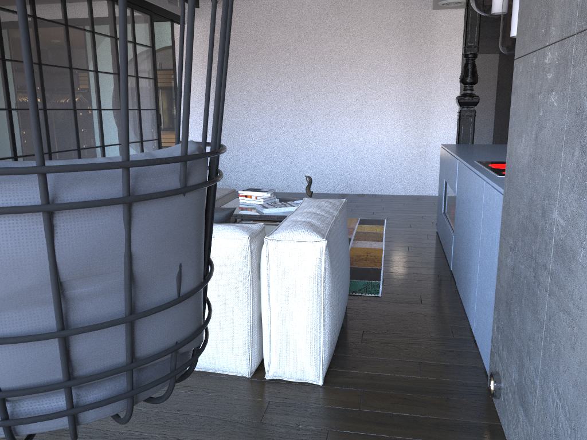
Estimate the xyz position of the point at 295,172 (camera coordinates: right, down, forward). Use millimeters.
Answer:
(29, -730, 7335)

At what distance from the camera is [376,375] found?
89.6 inches

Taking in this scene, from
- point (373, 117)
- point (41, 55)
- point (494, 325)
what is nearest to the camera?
point (494, 325)

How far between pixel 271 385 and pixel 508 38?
7.15ft

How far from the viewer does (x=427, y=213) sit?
583cm

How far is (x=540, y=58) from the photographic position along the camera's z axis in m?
1.56

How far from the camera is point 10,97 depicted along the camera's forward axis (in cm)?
397

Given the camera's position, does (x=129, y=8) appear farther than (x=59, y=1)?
Yes

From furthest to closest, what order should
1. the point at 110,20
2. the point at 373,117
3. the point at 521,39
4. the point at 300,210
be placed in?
the point at 373,117 > the point at 110,20 > the point at 300,210 > the point at 521,39

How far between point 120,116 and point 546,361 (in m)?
5.19

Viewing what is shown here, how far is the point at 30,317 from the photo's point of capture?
82 cm

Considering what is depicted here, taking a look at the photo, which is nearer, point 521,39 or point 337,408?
point 521,39

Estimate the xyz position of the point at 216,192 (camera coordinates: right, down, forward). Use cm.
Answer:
(-77, -31, 511)

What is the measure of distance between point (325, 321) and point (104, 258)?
145cm

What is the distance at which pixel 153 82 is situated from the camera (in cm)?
635

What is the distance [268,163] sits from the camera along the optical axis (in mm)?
7381

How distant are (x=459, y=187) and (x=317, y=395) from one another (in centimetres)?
192

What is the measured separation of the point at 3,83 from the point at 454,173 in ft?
11.5

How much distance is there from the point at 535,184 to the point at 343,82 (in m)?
5.68

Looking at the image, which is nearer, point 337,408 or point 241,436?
point 241,436

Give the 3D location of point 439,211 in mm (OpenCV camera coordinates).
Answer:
(1356, -107, 4705)

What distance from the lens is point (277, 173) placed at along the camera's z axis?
24.2 ft

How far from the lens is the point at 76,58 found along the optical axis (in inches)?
189
